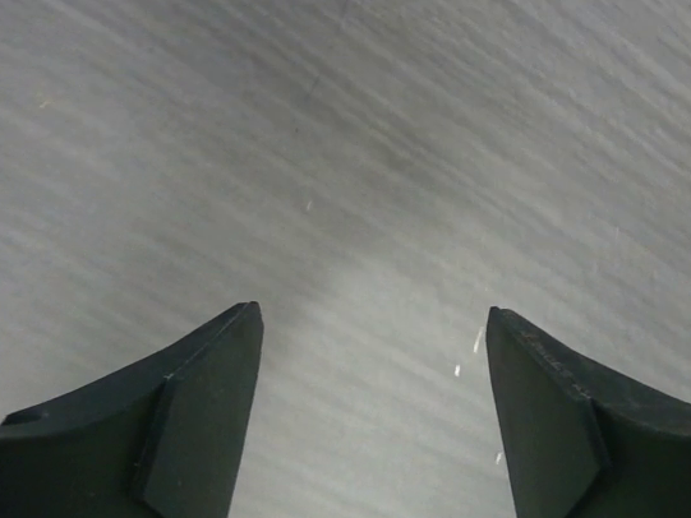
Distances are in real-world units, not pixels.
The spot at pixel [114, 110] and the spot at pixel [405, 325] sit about one hundred fifty-two millimetres from each other.
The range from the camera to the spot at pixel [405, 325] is two hundred fifty-four millimetres.
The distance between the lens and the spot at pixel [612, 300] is two hundred fifty-four millimetres.
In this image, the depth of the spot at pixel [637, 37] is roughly two hundred twenty millimetres.
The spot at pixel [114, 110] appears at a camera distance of two hundred twenty-three millimetres.
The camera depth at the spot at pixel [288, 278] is two hundred forty-five millimetres.
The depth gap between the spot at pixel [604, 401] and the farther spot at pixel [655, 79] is one hundred forty-six millimetres.
